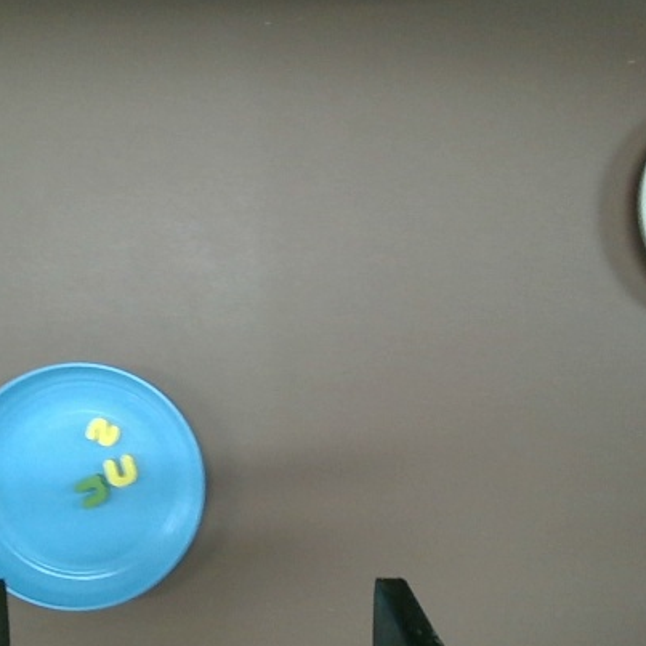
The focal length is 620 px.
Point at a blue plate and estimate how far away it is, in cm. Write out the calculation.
Position in the image: (29, 457)
Edges: (77, 364), (77, 609)
Size in pixels = 609 - 364 = 245 px
Actual size ≈ 19.8 cm
Distance from the camera = focal length * actual size / size in pixels = 620 * 19.8 / 245 = 50.1 cm
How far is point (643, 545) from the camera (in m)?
0.556
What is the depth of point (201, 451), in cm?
52.4
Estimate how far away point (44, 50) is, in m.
0.511
